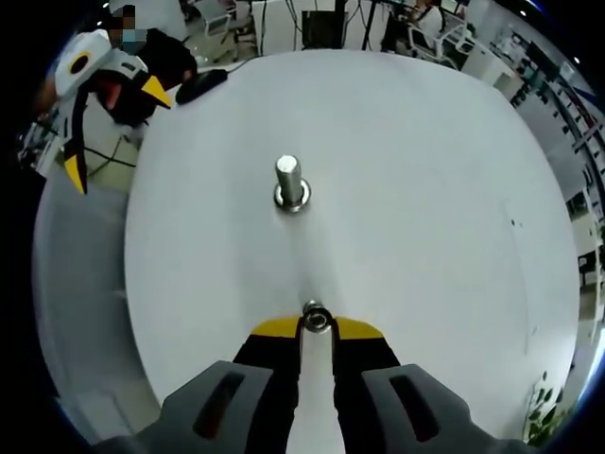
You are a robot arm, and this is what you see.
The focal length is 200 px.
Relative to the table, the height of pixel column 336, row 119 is 0.0 cm.
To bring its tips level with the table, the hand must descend 4.9 cm.
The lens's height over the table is 18.7 cm.
